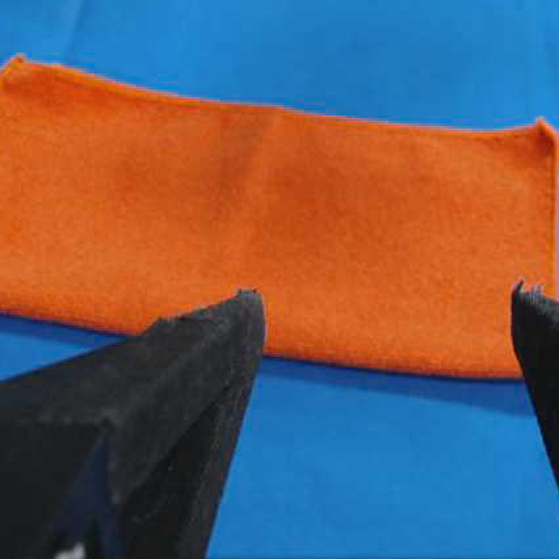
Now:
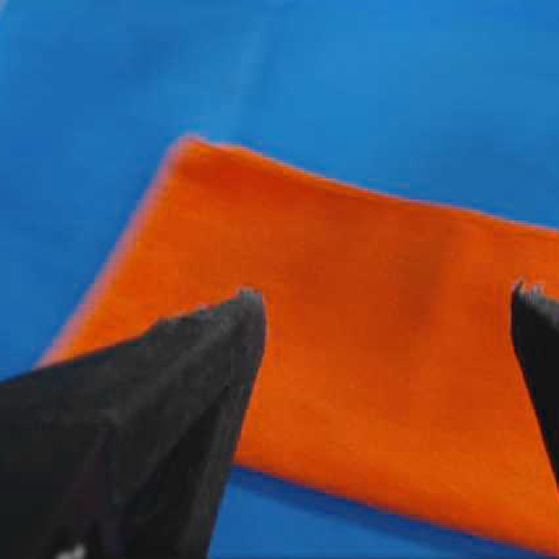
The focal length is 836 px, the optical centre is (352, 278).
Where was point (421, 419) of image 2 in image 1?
[234, 277]
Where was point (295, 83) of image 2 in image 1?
[116, 11]
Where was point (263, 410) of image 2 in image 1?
[90, 282]
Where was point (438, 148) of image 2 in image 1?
[249, 59]
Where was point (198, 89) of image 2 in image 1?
[24, 21]
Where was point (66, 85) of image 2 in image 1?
out of view
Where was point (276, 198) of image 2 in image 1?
[99, 108]
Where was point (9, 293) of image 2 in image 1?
out of view
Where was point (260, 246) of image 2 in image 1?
[85, 148]
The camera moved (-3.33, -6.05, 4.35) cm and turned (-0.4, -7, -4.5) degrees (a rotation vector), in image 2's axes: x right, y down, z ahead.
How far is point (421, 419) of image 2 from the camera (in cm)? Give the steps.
In image 1: (234, 277)
Lens distortion: small
Without the rotation = (234, 277) rotated by (0.4, 7, 4.5) degrees = (337, 266)
Disparity in y = 266 - 419 = -153 px
Pixels from centre = 266 - 278 = -12 px
Depth = (focal length × move down - pixels from centre × move ahead) / disparity = (836 × (-6.05) - (-12) × 4.35) / (-153) = (-5057.8 - (-52.2)) / (-153) = -5005.6 / (-153) = 32.7 cm
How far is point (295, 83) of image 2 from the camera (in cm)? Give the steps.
In image 1: (116, 11)
Lens distortion: small
Without the rotation = (116, 11) rotated by (0.4, 7, 4.5) degrees = (244, -2)
Disparity in y = -2 - 83 = -85 px
Pixels from centre = -2 - 278 = -280 px
Depth = (focal length × move down - pixels from centre × move ahead) / disparity = (836 × (-6.05) - (-280) × 4.35) / (-85) = (-5057.8 - (-1218)) / (-85) = -3839.8 / (-85) = 45.2 cm
